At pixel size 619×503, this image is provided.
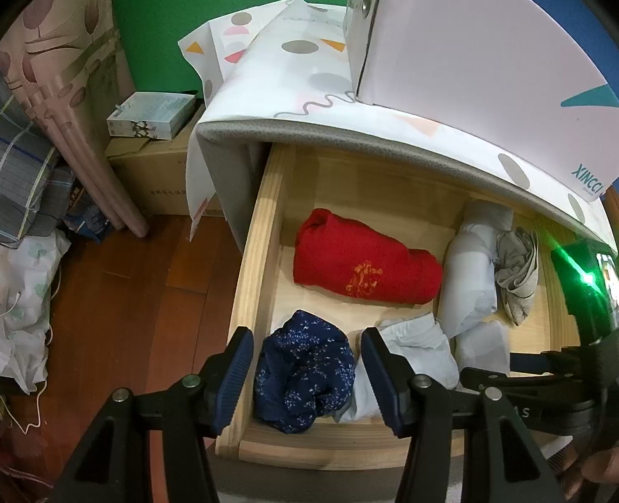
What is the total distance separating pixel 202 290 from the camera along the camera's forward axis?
52.3 centimetres

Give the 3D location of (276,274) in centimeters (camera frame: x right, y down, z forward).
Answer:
(-2.9, 2.0, 22.6)

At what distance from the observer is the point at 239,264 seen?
0.55 metres

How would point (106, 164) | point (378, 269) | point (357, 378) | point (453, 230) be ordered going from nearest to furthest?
point (357, 378) → point (378, 269) → point (453, 230) → point (106, 164)

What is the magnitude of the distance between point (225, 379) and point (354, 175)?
25.9 cm

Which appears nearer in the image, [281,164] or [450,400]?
[450,400]

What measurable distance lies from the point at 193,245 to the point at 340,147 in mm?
530

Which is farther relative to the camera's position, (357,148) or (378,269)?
(378,269)

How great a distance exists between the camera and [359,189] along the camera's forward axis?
27.6 cm

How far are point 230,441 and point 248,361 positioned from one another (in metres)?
0.06

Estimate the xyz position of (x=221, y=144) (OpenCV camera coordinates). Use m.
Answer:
(-0.051, -0.063, 0.131)

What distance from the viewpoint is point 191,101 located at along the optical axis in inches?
17.37

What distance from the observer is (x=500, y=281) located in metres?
0.20

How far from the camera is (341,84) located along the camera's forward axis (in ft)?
0.45

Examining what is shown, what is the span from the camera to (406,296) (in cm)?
20.1

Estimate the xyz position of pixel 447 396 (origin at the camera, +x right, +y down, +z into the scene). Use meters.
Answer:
(0.045, 0.046, 0.063)

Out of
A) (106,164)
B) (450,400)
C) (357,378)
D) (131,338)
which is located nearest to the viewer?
(450,400)

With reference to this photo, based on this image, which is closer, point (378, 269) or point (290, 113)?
point (290, 113)

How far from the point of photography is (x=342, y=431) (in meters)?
0.15

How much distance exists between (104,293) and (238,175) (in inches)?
23.85

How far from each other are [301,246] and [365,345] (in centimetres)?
10.7

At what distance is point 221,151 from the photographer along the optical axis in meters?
0.14

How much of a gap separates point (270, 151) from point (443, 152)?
13.5 centimetres
